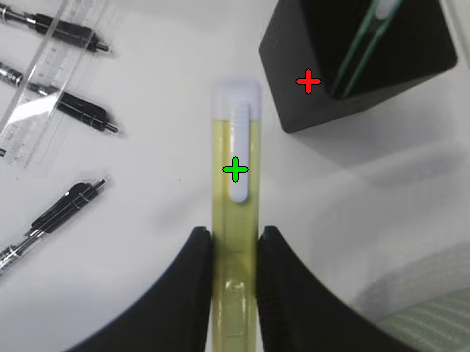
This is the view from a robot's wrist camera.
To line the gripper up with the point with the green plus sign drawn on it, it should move 0 centimeters right and 3 centimeters up.
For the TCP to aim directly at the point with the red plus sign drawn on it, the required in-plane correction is 4 centimeters right and 3 centimeters up.
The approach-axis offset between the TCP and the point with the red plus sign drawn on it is 10 centimeters.
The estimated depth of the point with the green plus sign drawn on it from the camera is 11 centimeters.
